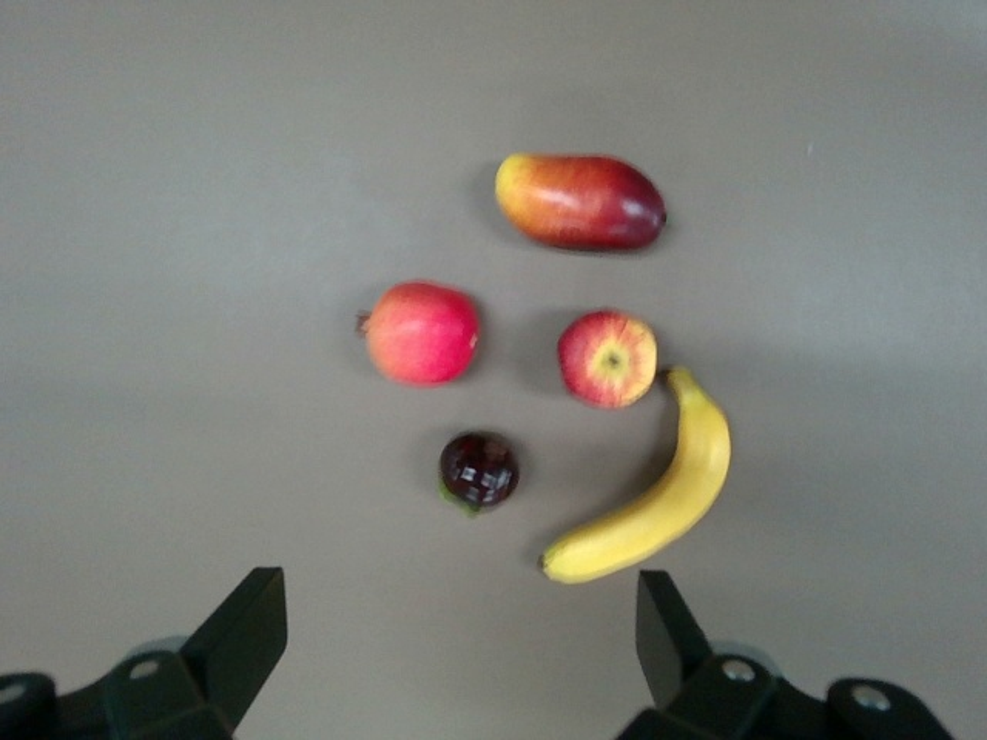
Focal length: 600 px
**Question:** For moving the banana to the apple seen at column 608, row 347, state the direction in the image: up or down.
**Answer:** up

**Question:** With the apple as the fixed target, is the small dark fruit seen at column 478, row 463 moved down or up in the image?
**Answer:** up

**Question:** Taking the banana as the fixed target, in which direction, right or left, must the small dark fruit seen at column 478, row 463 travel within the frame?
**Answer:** right

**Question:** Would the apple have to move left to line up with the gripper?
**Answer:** Yep

